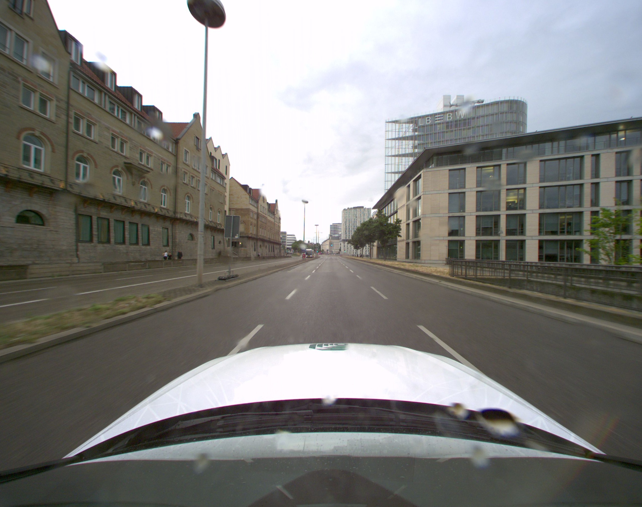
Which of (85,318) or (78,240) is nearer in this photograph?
(85,318)

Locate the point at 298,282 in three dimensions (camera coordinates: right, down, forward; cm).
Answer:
(-150, 161, 1313)

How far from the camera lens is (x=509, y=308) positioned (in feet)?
21.1

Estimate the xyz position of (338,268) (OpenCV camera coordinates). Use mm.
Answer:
(1438, 1723, 25730)

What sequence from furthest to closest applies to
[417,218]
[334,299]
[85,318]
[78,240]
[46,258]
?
[417,218] > [78,240] > [46,258] > [334,299] > [85,318]

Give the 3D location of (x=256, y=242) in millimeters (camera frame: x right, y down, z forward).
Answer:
(-19212, -2652, 66816)

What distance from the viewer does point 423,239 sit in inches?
1524

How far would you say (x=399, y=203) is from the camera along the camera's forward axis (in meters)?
52.6

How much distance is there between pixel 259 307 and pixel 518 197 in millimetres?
46566

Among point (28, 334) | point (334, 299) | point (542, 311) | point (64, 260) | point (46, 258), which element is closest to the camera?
point (28, 334)

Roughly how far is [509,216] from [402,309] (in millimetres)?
38350

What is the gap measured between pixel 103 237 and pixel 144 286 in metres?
16.5

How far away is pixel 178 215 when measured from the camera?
31961 millimetres

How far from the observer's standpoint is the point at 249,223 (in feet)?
201

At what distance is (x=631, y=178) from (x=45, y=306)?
52.6m

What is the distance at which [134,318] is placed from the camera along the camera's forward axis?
5.79 meters

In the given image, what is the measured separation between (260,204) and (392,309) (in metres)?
67.3

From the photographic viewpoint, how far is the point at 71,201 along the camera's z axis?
18991 mm

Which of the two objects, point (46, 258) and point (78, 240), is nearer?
point (46, 258)

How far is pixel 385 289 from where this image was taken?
10.2 meters

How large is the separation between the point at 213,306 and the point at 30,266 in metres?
14.6

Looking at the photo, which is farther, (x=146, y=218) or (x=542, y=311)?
(x=146, y=218)

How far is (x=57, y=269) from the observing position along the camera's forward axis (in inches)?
580
